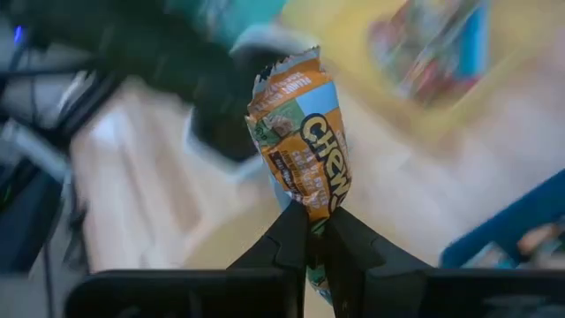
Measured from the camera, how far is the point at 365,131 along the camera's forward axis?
33.4 centimetres

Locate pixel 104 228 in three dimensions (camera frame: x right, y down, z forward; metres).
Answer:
(-0.307, 0.116, 0.487)

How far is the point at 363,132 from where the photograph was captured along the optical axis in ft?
1.098

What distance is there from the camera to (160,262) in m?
0.409

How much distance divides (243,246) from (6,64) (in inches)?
21.03

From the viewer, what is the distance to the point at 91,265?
472mm

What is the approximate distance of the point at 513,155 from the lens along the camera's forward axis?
26.1 centimetres

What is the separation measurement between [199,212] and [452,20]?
0.386 meters

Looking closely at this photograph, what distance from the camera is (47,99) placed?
0.620m

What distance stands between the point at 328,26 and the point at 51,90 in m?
0.628

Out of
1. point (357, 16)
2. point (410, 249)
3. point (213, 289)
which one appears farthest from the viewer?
point (357, 16)

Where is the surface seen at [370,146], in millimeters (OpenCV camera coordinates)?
(99, -17, 326)

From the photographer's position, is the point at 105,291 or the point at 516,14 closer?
the point at 105,291

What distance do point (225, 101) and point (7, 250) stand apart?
1.497 meters

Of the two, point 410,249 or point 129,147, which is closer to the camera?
point 410,249

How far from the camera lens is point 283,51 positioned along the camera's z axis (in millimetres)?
244

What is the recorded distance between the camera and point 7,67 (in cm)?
49.9
